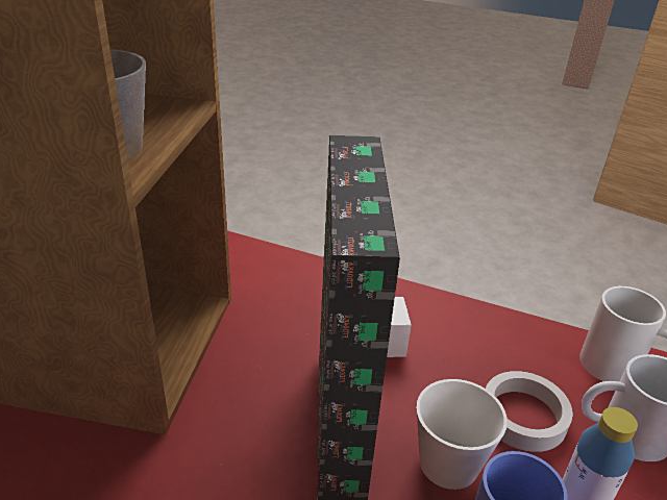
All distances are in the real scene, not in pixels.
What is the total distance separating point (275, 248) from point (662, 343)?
1.35 meters

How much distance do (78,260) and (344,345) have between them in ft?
0.84

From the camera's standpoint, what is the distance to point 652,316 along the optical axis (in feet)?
2.55

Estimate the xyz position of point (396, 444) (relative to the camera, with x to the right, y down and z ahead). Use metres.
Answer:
(0.070, 0.215, 0.697)

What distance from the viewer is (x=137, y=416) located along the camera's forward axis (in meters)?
0.68

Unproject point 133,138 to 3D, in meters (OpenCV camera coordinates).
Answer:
(-0.183, -0.103, 0.574)

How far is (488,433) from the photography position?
0.66m

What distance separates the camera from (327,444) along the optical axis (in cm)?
57.6

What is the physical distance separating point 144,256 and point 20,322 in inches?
9.48

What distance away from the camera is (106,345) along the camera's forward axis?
0.62m

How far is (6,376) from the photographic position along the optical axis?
0.68m

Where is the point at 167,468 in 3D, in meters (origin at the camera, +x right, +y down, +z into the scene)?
(-0.174, 0.229, 0.657)

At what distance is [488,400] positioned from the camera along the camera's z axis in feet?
2.15

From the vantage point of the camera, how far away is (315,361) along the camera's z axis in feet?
2.60

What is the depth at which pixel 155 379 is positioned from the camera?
0.64 m
